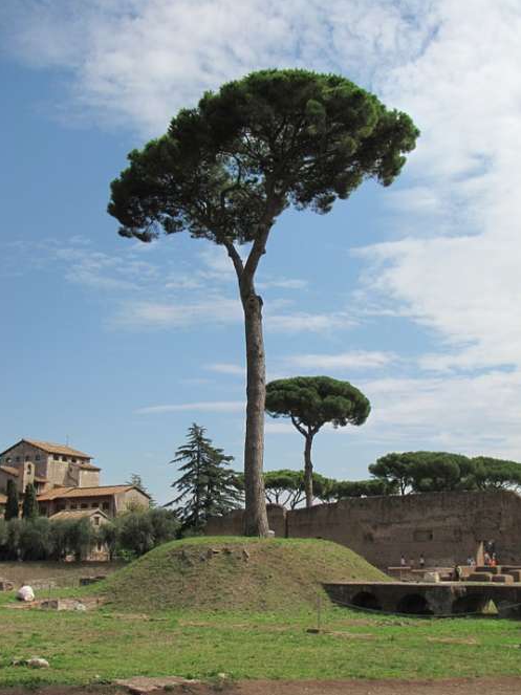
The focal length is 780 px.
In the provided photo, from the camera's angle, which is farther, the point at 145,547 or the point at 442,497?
the point at 145,547

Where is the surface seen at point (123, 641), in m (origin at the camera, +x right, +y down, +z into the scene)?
(-1.67, 3.56, 9.45)

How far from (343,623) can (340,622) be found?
5.2 inches

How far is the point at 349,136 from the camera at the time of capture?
17.3 m

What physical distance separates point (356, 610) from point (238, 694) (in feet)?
23.6

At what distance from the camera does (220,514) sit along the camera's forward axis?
115 feet

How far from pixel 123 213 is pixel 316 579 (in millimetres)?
10512

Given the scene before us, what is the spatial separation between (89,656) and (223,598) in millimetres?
5483

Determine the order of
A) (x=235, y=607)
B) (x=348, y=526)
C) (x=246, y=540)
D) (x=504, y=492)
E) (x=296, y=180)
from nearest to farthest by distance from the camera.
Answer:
(x=235, y=607)
(x=246, y=540)
(x=296, y=180)
(x=504, y=492)
(x=348, y=526)

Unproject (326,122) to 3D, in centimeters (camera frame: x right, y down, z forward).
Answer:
(146, -498, 1724)

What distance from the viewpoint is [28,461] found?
53177 millimetres

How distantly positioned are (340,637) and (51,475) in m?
46.7

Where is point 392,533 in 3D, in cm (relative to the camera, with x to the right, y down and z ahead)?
(472, 663, 2785)

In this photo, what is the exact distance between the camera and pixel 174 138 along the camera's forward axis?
18155 mm

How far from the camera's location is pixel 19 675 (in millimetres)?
6721

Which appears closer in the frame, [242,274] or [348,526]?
[242,274]

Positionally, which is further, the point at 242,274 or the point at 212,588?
the point at 242,274

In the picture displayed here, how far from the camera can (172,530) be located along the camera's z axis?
33.5 metres

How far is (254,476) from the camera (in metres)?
16.5

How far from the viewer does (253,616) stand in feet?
40.1

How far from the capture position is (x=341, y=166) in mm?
18626

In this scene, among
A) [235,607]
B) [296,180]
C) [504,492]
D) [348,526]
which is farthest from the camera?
[348,526]

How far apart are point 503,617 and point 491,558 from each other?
13.0m
